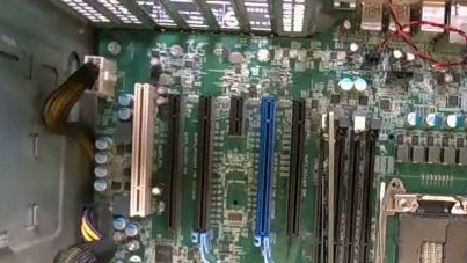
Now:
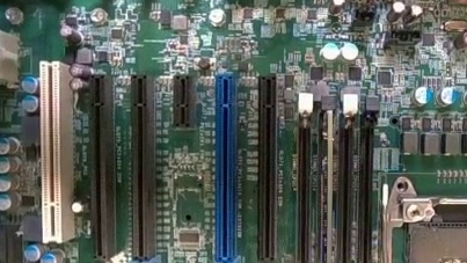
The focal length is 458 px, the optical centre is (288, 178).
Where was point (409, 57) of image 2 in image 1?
[404, 89]
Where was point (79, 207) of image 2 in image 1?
[157, 191]
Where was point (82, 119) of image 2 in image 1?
[160, 126]
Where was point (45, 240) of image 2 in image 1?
[132, 214]
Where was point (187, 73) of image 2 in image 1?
[239, 95]
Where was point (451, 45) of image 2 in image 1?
[435, 82]
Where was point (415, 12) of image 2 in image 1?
[409, 57]
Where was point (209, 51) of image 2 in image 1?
[256, 79]
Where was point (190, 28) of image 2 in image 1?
[243, 62]
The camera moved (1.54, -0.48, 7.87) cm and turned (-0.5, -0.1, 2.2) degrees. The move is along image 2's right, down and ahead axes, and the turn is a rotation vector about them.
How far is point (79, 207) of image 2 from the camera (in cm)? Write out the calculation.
Same point in image 1: (157, 191)
Lens distortion: small
Corrected for the turn = (157, 191) rotated by (0.5, 0.1, -2.2) degrees = (158, 192)
Disparity in x = 158 - 79 = 79 px
Pixels from centre = 158 - 288 = -130 px
Depth = (focal length * move right - pixels from centre * move ahead) / disparity = (458 * 1.54 - (-130) * 7.87) / 79 = (705.32 - (-1023.1)) / 79 = 1728.42 / 79 = 21.9 cm
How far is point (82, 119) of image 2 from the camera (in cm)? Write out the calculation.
Same point in image 1: (160, 126)
Lens distortion: small
Corrected for the turn = (160, 126) rotated by (0.5, 0.1, -2.2) degrees = (159, 127)
Disparity in x = 159 - 82 = 77 px
Pixels from centre = 159 - 288 = -129 px
Depth = (focal length * move right - pixels from centre * move ahead) / disparity = (458 * 1.54 - (-129) * 7.87) / 77 = (705.32 - (-1015.23)) / 77 = 1720.55 / 77 = 22.3 cm
